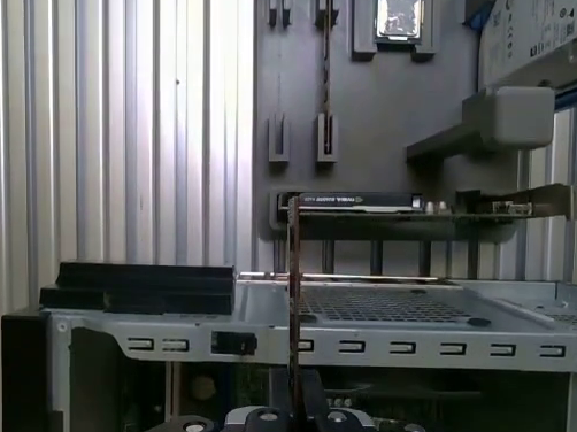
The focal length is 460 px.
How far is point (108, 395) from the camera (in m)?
0.334
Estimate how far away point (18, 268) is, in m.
0.362
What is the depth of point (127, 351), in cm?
19.5
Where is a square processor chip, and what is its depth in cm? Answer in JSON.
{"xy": [399, 10], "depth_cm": 33.5}
